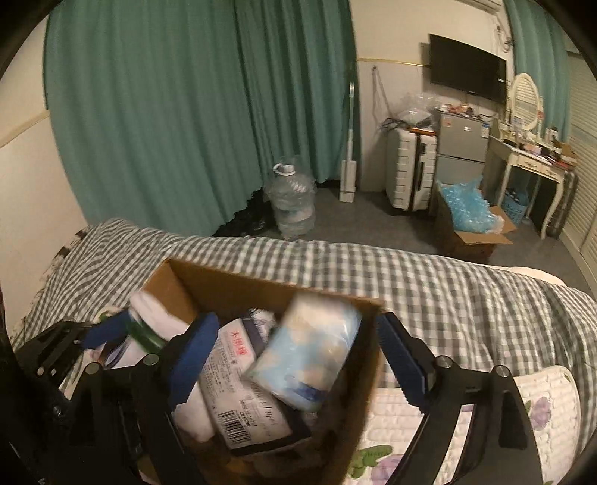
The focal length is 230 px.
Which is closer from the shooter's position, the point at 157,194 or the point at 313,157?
the point at 157,194

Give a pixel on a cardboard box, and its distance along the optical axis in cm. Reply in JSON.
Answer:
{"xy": [231, 285], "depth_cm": 20.4}

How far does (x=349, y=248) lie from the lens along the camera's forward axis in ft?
1.117

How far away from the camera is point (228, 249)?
0.392m

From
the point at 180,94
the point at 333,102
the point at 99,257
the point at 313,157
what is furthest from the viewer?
the point at 313,157

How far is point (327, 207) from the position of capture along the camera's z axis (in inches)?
71.21

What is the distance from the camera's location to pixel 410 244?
137.2 cm

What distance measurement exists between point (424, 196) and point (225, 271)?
1.611 m

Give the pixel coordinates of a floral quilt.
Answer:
(541, 407)

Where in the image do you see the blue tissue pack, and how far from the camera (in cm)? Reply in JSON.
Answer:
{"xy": [310, 354], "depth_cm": 13.1}

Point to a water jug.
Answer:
(291, 202)

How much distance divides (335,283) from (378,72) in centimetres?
178.4

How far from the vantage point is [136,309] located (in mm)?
142

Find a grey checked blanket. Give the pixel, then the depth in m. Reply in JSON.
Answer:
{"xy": [429, 284], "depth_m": 0.275}

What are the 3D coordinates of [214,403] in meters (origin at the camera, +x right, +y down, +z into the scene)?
(-0.069, 0.128, 0.152)

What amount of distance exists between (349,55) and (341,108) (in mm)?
487

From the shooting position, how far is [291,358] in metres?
0.130

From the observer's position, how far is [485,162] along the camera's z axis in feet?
4.080

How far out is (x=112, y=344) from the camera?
0.426 feet

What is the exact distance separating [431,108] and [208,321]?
178.5 centimetres

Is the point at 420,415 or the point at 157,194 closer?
the point at 420,415

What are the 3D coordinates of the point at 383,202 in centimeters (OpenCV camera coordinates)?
(70.8, -39.6, 178.3)
